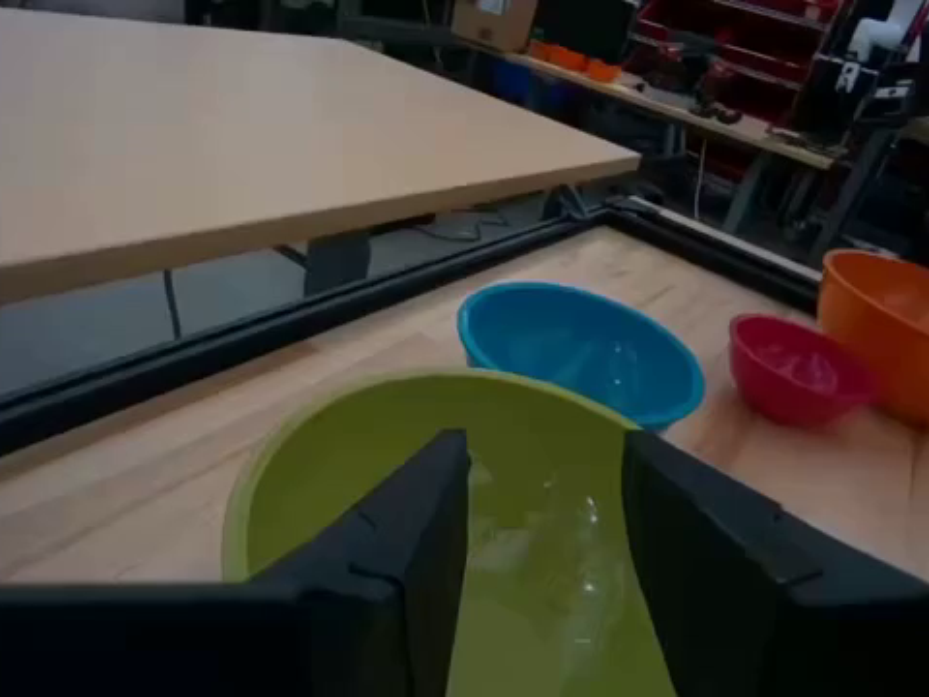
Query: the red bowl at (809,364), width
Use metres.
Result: Around 0.102 metres
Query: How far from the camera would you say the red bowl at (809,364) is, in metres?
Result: Around 0.512 metres
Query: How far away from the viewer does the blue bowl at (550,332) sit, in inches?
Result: Around 17.2 inches
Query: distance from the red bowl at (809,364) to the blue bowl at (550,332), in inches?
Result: Around 9.2 inches
